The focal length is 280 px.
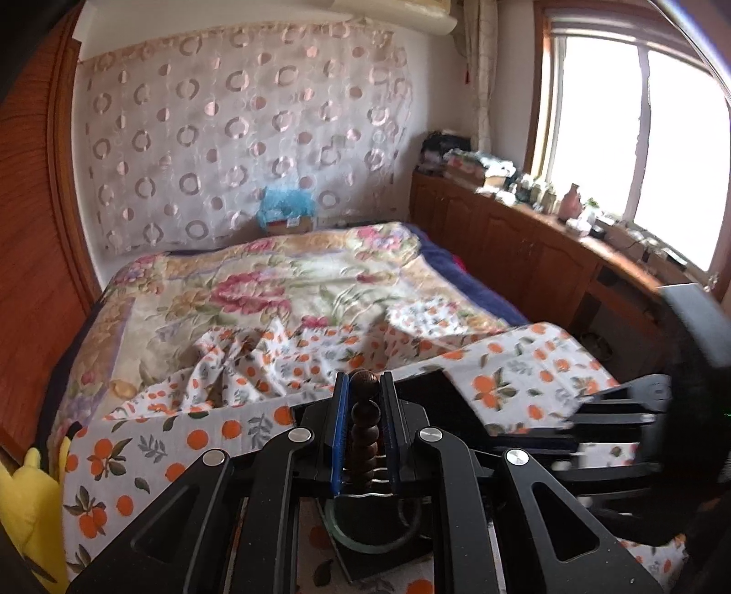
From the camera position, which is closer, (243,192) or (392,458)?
(392,458)

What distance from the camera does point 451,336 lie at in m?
0.588

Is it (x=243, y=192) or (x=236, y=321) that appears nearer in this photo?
(x=236, y=321)

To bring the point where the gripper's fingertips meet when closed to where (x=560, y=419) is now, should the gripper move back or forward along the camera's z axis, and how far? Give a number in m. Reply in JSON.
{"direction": "forward", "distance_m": 0.112}

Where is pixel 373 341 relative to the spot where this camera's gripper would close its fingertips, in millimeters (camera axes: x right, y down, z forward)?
(22, 42, 575)

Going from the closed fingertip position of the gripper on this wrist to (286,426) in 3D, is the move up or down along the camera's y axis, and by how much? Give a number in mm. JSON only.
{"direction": "down", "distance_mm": 68}

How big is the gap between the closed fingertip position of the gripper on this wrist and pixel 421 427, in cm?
5.1

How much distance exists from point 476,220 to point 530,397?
1.518 m

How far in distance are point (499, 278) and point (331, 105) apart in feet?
5.021

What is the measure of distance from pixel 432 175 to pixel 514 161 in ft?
2.037

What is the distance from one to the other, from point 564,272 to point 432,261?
0.663 metres

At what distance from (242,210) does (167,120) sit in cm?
85.4

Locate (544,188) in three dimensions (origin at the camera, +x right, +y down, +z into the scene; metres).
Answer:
(1.088, -0.744, 1.327)

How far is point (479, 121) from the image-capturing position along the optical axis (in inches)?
60.73

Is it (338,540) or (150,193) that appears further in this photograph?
(150,193)

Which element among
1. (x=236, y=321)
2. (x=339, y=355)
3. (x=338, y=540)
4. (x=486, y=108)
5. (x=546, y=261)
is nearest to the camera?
(x=338, y=540)

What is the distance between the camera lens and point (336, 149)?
5.503ft

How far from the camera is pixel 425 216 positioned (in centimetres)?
199.9

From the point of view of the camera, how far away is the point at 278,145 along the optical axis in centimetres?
153.0

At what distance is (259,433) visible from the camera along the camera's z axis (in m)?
0.219

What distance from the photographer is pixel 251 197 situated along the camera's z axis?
1661 millimetres

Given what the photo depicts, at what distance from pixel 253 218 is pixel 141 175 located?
876mm

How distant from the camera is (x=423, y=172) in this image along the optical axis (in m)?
1.924

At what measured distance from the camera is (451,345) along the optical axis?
568mm

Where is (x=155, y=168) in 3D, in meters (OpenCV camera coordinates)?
(-1.310, -0.889, 1.223)

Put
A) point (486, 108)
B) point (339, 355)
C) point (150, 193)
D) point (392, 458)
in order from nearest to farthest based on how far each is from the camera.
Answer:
point (392, 458) → point (339, 355) → point (150, 193) → point (486, 108)

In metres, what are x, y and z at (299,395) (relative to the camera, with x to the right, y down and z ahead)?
(-0.061, 0.080, 0.253)
